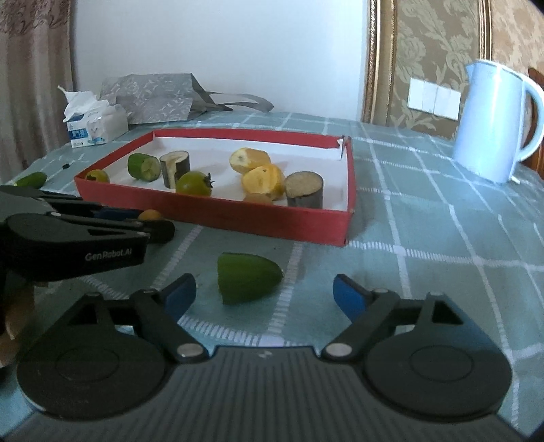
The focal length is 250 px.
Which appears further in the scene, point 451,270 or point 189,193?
point 189,193

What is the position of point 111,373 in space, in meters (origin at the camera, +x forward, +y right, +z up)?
(0.042, -0.035, -0.036)

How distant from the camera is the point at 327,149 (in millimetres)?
348

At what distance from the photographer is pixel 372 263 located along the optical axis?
0.190m

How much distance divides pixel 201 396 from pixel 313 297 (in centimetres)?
13.3

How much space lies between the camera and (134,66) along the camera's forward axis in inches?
31.14

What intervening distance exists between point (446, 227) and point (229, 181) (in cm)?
25.8

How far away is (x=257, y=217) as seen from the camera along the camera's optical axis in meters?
0.206

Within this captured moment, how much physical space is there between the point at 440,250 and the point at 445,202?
0.113 m

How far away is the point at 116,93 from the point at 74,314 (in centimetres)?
66.4

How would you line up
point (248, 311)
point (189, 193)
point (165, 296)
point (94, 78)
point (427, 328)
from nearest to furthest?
point (427, 328) → point (165, 296) → point (248, 311) → point (189, 193) → point (94, 78)

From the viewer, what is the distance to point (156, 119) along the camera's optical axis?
0.549 metres

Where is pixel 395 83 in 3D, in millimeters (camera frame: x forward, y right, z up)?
(573, 369, 372)

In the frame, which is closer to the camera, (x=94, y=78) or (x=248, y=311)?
(x=248, y=311)

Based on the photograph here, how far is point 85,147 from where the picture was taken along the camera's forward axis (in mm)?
468

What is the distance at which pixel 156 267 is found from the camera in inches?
7.36

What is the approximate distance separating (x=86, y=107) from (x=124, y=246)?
53.7 centimetres

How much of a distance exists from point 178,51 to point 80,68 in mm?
594

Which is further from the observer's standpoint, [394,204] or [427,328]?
[394,204]

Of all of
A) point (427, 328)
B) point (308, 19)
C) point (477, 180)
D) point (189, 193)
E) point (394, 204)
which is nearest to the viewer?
point (427, 328)

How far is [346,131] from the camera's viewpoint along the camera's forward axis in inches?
19.89

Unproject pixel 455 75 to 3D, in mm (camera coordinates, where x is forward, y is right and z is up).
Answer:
(496, 560, 412)

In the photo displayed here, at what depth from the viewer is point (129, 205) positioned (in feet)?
0.794
